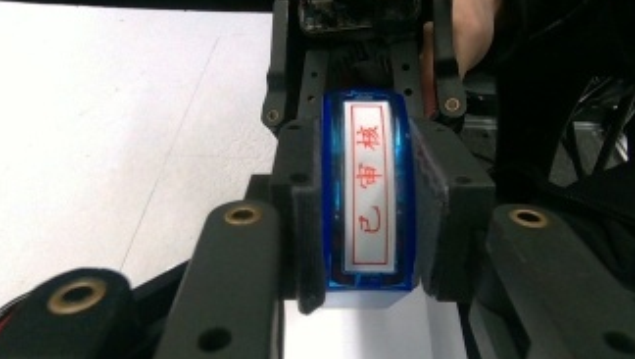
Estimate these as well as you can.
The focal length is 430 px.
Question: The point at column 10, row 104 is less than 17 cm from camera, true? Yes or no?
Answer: no

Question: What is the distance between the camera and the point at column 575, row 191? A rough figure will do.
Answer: about 32 cm

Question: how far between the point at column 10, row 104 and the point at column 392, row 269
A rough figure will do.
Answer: about 40 cm

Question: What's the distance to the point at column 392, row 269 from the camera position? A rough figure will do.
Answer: about 10 cm

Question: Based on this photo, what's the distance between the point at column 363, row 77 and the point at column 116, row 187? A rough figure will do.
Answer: about 21 cm

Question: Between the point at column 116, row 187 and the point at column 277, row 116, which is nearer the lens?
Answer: the point at column 277, row 116

